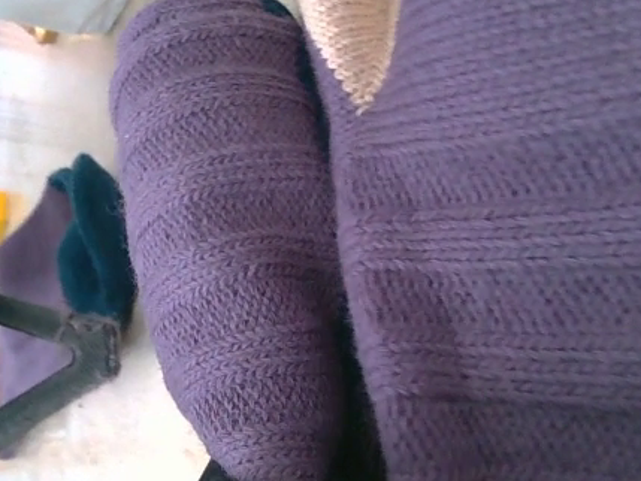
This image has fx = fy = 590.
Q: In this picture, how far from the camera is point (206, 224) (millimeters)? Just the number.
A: 81
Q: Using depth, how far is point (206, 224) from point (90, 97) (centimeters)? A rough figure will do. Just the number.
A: 22
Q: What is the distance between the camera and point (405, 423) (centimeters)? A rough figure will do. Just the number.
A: 7
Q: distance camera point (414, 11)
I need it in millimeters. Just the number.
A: 77
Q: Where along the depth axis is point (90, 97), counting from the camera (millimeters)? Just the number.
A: 272
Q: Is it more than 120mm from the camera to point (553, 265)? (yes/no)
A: no
